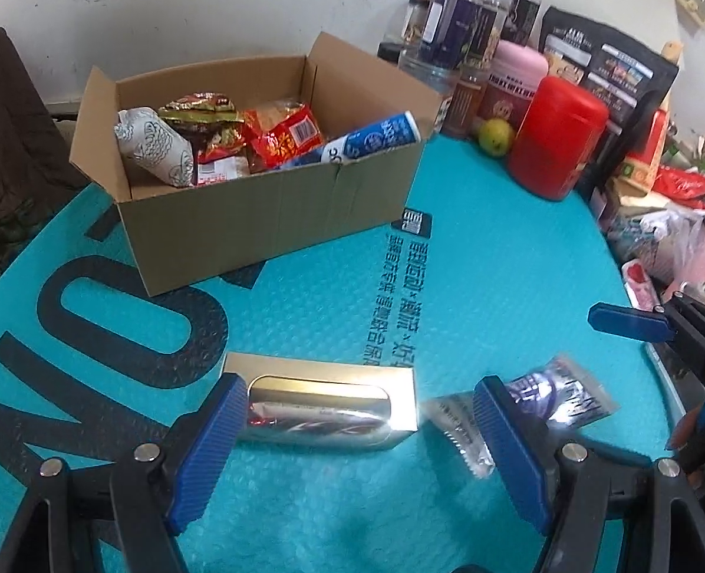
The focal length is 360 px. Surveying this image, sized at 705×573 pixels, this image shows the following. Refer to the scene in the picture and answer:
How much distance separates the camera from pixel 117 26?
491 millimetres

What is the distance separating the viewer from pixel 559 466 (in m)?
0.066

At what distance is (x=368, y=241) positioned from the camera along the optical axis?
30.9 cm

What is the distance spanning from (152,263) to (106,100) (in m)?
0.170

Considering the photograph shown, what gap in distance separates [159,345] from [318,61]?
1.149 ft

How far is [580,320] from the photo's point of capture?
295 millimetres

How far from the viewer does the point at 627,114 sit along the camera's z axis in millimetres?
341

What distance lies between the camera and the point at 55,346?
0.190 metres

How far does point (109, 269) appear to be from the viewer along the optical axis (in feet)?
0.790

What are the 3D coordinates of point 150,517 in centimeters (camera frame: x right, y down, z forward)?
(-3.9, 4.5, 5.1)

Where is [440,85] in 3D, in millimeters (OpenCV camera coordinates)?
(106, -245, 383)

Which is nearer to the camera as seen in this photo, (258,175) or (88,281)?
(258,175)

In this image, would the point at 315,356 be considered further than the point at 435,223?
No

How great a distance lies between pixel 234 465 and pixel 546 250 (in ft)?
1.173

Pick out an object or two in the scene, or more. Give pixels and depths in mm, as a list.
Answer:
- red packet (288, 133): 320 mm
- blue-and-white tube (376, 136): 262 mm
- green-gold packet (206, 118): 302 mm
- white patterned bag (155, 148): 266 mm

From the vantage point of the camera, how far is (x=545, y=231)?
377 mm

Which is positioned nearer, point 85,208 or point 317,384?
point 317,384

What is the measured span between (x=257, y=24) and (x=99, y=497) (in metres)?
0.699
